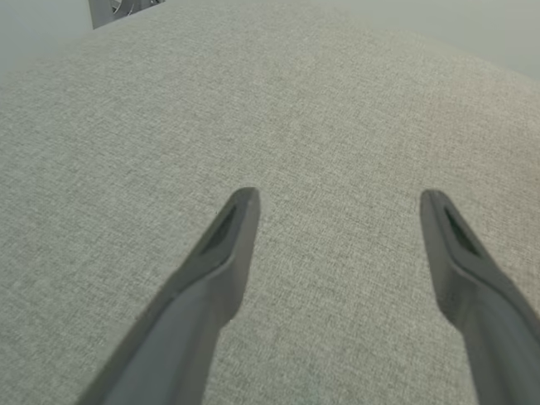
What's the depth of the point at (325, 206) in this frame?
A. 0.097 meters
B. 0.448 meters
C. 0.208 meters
C
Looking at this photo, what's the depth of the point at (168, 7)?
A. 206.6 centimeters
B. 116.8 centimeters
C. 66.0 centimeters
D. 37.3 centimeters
D
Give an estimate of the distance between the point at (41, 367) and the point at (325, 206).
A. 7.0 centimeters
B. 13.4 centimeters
B
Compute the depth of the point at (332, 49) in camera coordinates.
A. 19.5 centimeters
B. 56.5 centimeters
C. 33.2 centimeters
C
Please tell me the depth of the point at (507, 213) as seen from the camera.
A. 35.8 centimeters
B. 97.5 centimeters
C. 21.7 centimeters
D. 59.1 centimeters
C
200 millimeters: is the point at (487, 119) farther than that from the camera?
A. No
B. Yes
B
